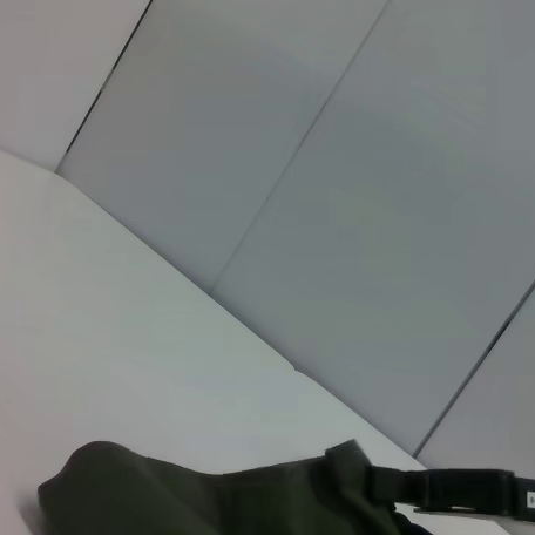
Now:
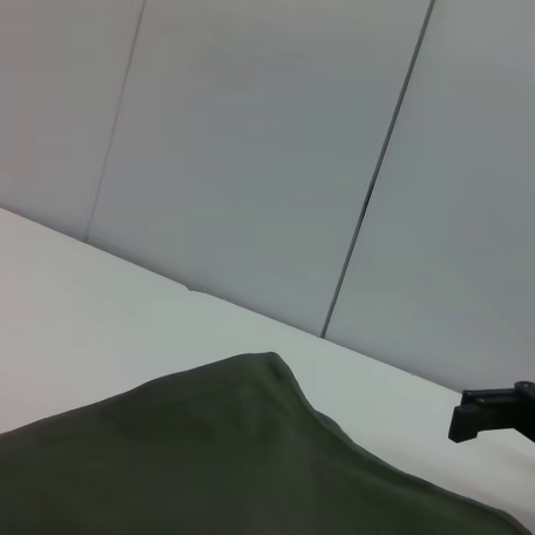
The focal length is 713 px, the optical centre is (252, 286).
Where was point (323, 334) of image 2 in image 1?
[416, 454]
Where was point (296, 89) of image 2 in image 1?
[454, 210]
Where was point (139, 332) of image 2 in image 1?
[249, 398]
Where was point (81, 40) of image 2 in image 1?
[262, 113]
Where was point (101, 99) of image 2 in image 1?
[264, 170]
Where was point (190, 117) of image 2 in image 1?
[343, 208]
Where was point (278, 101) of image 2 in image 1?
[434, 216]
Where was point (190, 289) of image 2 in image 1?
[295, 368]
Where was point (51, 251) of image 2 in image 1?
[179, 295]
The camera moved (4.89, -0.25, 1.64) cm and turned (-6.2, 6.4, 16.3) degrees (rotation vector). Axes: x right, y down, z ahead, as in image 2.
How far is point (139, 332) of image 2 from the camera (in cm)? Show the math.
In image 1: (249, 398)
Lens distortion: small
Corrected for the turn = (249, 398) rotated by (6.2, -6.4, -16.3) degrees = (191, 329)
Shift in x = 191 - 139 = 52 px
Pixels from centre = 191 - 252 = -61 px
Depth = (focal length * move right - pixels from centre * move ahead) / shift = (713 * 4.89 - (-61) * 1.64) / 52 = (3486.57 - (-100.04)) / 52 = 3586.61 / 52 = 69.0 cm
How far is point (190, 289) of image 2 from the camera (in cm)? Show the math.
In image 1: (295, 368)
Lens distortion: small
Corrected for the turn = (295, 368) rotated by (6.2, -6.4, -16.3) degrees = (227, 287)
Shift in x = 227 - 190 = 37 px
Pixels from centre = 227 - 252 = -25 px
Depth = (focal length * move right - pixels from centre * move ahead) / shift = (713 * 4.89 - (-25) * 1.64) / 37 = (3486.57 - (-41)) / 37 = 3527.57 / 37 = 95.3 cm
